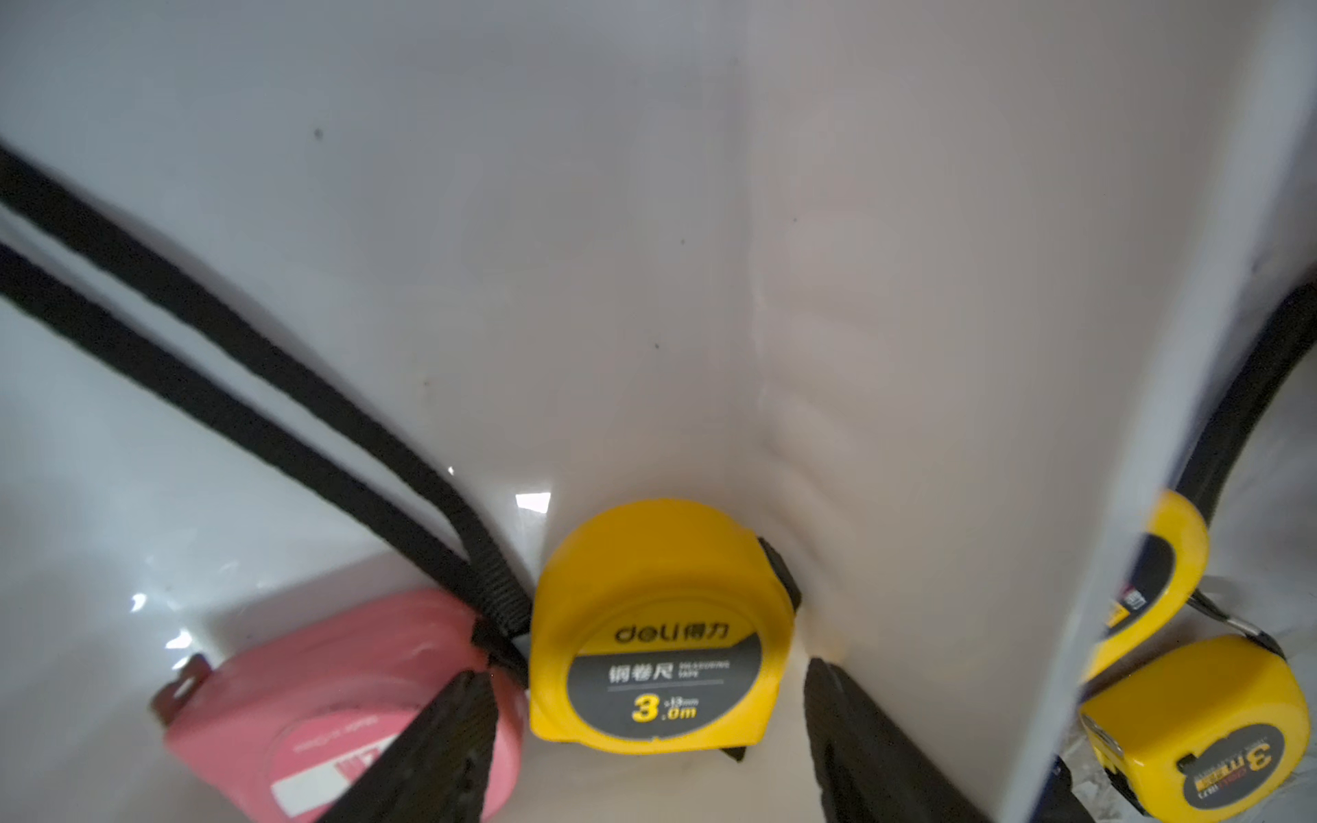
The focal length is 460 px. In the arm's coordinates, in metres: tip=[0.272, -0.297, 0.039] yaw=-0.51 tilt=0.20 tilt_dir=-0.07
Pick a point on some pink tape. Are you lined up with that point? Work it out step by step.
Pink tape: pixel (341, 698)
Where the gripper would land: (651, 691)
Gap right in the picture ≈ -0.060 m
Gap up in the picture ≈ 0.004 m
Picture right, in the arm's axes = (cos(yaw), sin(yaw)) = (cos(-0.51), sin(-0.51)) = (0.873, -0.488)
Picture up, in the arm's axes = (-sin(yaw), cos(yaw)) = (0.488, 0.873)
Move = gap right × picture right + gap up × picture up = -0.060 × (0.873, -0.488) + 0.004 × (0.488, 0.873) = (-0.050, 0.033) m
New position = tip + move = (0.272, -0.297) + (-0.050, 0.033) = (0.222, -0.264) m
Distance to move = √((-0.050)² + 0.033²) = 0.060 m
Lined up (within 0.02 m)? 0.060 ≥ 0.02, so no
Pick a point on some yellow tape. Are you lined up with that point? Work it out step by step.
Yellow tape: pixel (656, 635)
Where the gripper would land: (651, 691)
Gap right in the picture ≈ 0.000 m
Gap up in the picture ≈ 0.019 m
Picture right, in the arm's axes = (cos(yaw), sin(yaw)) = (cos(-0.51), sin(-0.51)) = (0.873, -0.488)
Picture up, in the arm's axes = (-sin(yaw), cos(yaw)) = (0.488, 0.873)
Move = gap right × picture right + gap up × picture up = 0.000 × (0.873, -0.488) + 0.019 × (0.488, 0.873) = (0.009, 0.017) m
New position = tip + move = (0.272, -0.297) + (0.009, 0.017) = (0.281, -0.280) m
Distance to move = √(0.009² + 0.017²) = 0.019 m
Lined up (within 0.02 m)? 0.019 < 0.02, so yes
